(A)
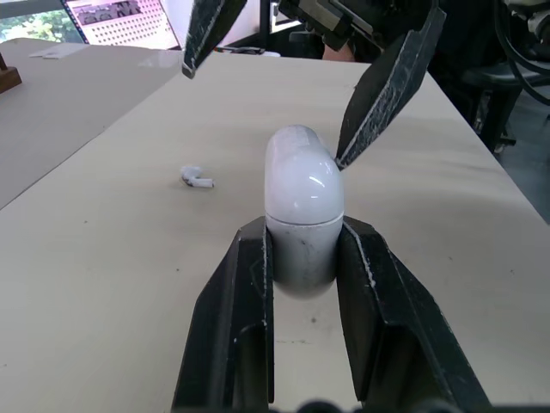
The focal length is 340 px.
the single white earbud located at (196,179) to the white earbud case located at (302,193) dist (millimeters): 195
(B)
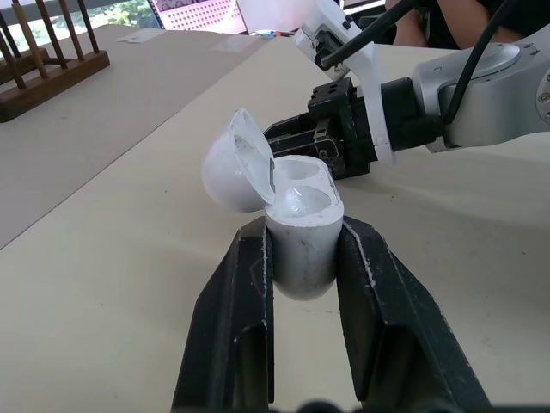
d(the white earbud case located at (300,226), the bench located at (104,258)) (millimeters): 160
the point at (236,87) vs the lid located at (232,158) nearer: lid located at (232,158)
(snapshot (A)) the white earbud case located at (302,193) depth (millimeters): 78
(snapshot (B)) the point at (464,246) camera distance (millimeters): 199
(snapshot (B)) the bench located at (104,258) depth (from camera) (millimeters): 196
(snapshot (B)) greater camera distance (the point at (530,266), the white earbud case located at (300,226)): point at (530,266)
